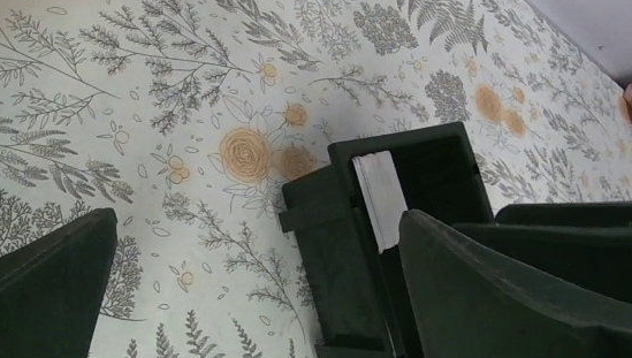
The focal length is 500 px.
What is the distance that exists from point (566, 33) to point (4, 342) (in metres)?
0.733

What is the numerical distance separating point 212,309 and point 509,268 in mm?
230

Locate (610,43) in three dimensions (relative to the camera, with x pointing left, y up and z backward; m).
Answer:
(-0.384, 0.179, -0.679)

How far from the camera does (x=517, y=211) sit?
0.946 feet

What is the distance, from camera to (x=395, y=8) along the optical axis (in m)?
0.468

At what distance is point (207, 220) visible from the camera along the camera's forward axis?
1.021 feet

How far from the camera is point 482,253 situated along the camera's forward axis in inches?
4.34

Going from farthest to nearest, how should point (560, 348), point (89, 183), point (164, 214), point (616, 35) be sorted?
point (616, 35) > point (164, 214) > point (89, 183) > point (560, 348)

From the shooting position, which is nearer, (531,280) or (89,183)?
(531,280)

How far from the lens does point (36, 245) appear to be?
105 mm

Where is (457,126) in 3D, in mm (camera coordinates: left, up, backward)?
(-95, 36, -347)

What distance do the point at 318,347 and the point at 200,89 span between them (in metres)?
0.187

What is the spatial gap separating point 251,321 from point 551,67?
48.3 centimetres

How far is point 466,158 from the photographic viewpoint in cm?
34.5

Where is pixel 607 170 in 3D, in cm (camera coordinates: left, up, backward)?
(-33.9, 1.0, -61.3)

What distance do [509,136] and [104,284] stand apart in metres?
0.466

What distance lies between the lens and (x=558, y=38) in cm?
63.2

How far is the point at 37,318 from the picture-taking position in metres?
0.094

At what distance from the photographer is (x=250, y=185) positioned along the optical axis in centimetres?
33.4

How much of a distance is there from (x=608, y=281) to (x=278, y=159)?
0.708ft

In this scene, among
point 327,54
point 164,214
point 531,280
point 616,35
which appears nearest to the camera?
point 531,280

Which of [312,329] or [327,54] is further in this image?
[327,54]
